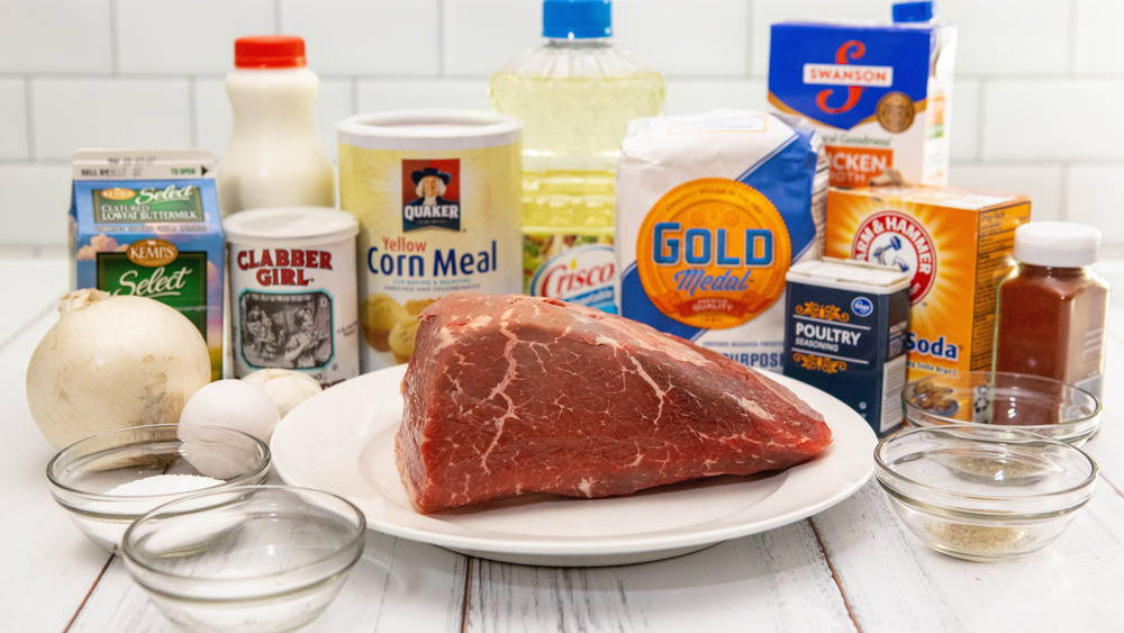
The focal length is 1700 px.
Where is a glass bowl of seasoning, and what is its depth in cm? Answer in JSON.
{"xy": [982, 488], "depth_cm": 75.3}
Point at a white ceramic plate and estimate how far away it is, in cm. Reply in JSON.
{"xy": [559, 523], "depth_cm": 72.4}
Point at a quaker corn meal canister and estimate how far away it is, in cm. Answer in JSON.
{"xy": [428, 216], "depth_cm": 88.9}
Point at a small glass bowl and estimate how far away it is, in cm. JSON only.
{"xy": [144, 462], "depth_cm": 77.7}
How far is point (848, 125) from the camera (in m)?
0.902
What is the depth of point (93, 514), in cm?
70.4
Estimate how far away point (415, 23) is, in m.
1.106
